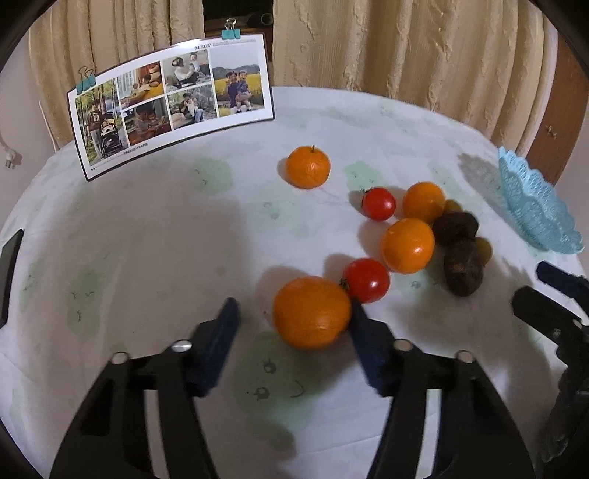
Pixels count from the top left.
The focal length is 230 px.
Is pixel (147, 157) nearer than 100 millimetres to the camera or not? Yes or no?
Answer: No
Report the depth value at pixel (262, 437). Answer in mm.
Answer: ~81 millimetres
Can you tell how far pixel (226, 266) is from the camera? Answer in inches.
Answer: ~5.7 inches
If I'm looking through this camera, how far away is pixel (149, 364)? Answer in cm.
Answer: ~6.3 centimetres
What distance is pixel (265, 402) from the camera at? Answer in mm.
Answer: ~94 millimetres
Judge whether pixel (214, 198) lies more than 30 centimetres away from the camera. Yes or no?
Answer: No
